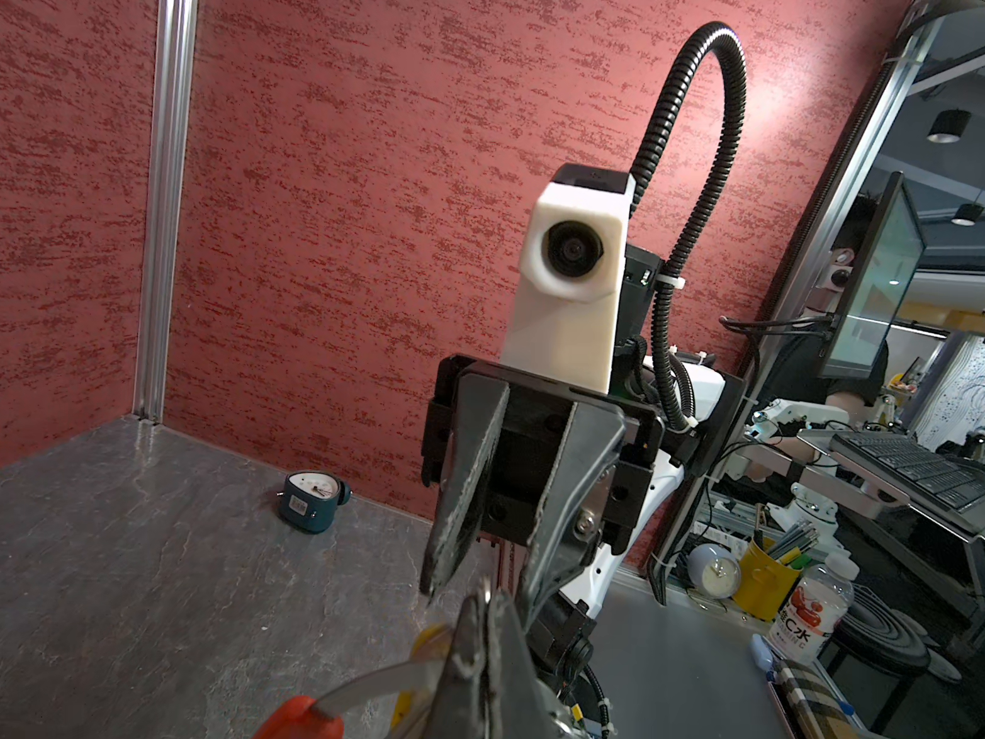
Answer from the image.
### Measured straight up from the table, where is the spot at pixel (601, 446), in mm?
approximately 423mm

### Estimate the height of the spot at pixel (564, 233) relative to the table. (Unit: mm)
approximately 484mm

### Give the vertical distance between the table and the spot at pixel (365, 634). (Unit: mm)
approximately 0mm

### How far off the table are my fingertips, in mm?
approximately 403mm

